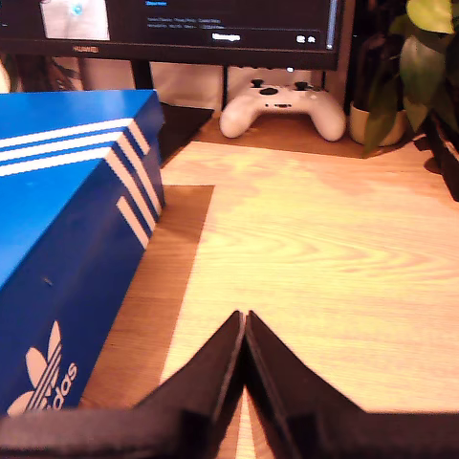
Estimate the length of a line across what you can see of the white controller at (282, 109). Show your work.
Real size ≈ 14.7 cm
Edges: (226, 107), (343, 112)
Size in the image = √((343 - 226)² + (112 - 107)²) = 117 px
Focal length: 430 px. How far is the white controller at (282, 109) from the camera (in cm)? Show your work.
Distance from the camera = focal length · real size / size in the image = 430 · 14.7 / 117 = 54.0 cm
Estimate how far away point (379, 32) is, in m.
0.485
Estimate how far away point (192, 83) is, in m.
0.642
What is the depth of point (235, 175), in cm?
48.3
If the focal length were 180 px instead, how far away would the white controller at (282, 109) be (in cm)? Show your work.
Distance from the camera = focal length · real size / size in the image = 180 · 14.7 / 117 = 22.6 cm
